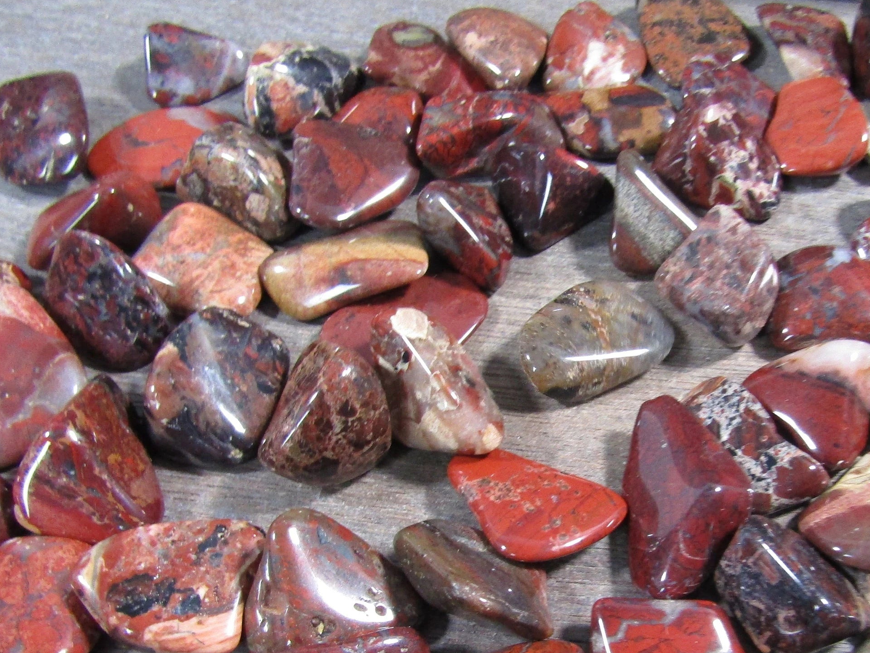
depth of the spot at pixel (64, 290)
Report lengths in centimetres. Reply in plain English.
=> I'd estimate 19.0 cm.
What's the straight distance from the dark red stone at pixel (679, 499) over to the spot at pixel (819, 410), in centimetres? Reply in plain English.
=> It comes to 2.4 cm.
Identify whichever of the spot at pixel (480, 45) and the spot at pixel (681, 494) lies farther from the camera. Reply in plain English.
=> The more distant is the spot at pixel (480, 45).
